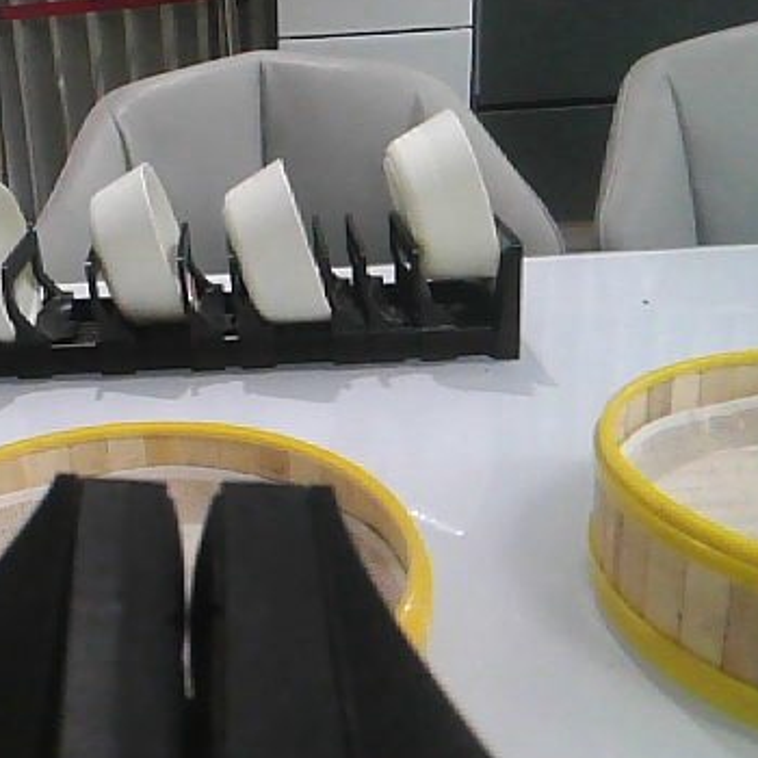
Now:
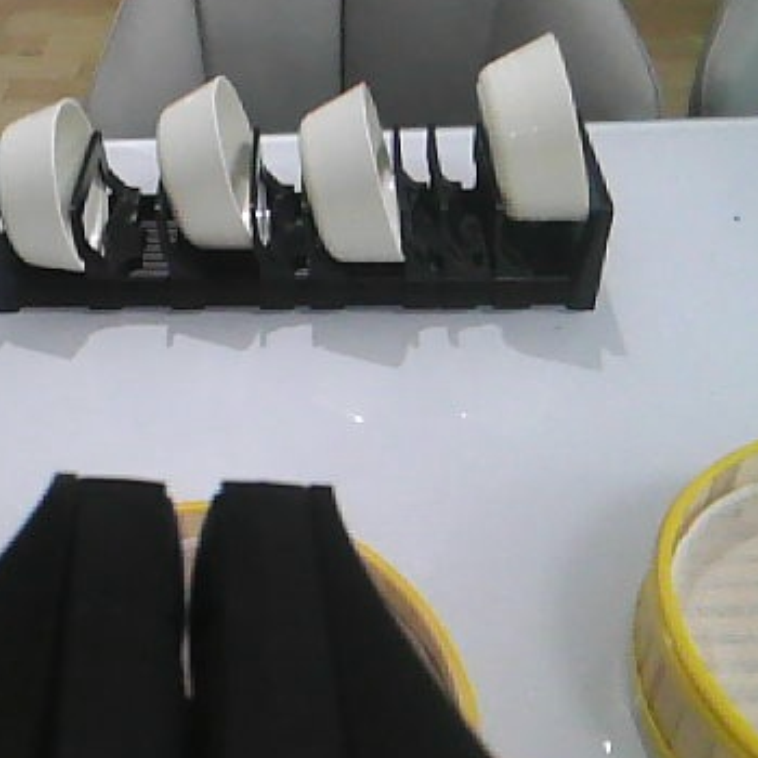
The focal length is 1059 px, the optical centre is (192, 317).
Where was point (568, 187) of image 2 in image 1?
[476, 225]
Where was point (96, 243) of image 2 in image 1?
[28, 317]
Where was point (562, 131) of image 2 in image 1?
[464, 172]
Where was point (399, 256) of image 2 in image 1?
[327, 313]
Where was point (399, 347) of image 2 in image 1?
[332, 390]
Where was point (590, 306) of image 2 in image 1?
[514, 356]
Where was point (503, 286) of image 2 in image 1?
[429, 339]
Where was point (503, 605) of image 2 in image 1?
[452, 553]
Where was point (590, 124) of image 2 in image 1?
hidden
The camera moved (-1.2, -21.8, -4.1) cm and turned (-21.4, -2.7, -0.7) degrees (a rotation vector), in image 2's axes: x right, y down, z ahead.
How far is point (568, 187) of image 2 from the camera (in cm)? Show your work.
Match in image 1: (476, 225)
Lens distortion: small
Corrected for the turn = (476, 225) rotated by (21.4, 2.7, 0.7) degrees = (570, -208)
Parallax in y = -208 - 187 = -395 px
Pixels from centre = -208 - 317 = -525 px
Depth = (focal length × move down - pixels from centre × move ahead) / parallax = (1059 × (-21.8) - (-525) × (-4.1)) / (-395) = (-23086.2 - 2152.5) / (-395) = -25238.7 / (-395) = 63.9 cm
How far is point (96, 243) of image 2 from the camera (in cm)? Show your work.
Match in image 1: (28, 317)
Lens distortion: small
Corrected for the turn = (28, 317) rotated by (21.4, 2.7, 0.7) degrees = (72, -99)
Parallax in y = -99 - 243 = -342 px
Pixels from centre = -99 - 317 = -416 px
Depth = (focal length × move down - pixels from centre × move ahead) / parallax = (1059 × (-21.8) - (-416) × (-4.1)) / (-342) = (-23086.2 - 1705.6) / (-342) = -24791.8 / (-342) = 72.5 cm
